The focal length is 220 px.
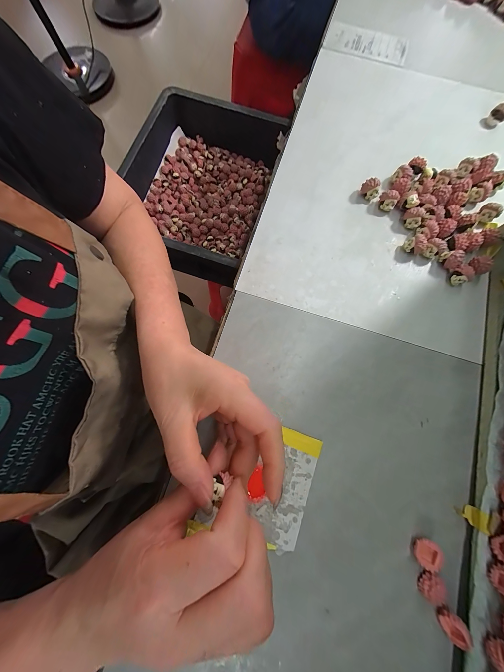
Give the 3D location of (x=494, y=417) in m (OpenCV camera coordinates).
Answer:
(0.225, 0.075, 0.209)

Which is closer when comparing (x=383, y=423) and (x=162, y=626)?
(x=162, y=626)

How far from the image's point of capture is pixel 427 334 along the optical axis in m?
0.239

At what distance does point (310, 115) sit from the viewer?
30.6 centimetres

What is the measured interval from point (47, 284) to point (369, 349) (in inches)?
10.92

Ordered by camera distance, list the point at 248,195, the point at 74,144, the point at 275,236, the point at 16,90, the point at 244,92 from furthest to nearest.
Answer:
the point at 244,92, the point at 248,195, the point at 275,236, the point at 74,144, the point at 16,90

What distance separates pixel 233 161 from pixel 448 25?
17.63 inches

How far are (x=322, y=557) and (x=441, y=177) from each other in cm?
42.0

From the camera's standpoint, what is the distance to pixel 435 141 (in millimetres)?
320

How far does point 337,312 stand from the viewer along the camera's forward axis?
24.3 centimetres

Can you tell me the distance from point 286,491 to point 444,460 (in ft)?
0.502

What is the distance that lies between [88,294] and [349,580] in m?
0.316

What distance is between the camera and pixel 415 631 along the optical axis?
0.182m

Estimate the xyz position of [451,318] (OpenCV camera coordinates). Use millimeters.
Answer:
(215, -18, 242)

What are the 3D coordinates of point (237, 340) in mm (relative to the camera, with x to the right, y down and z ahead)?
(-15, 5, 233)

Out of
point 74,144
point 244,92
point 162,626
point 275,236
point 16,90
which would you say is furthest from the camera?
point 244,92

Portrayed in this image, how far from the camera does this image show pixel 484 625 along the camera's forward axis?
0.566ft

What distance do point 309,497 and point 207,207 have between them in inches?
24.84

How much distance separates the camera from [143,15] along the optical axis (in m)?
1.645

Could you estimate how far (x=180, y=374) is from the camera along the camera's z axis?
16.4cm

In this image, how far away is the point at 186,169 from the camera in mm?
602

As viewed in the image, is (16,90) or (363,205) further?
(363,205)
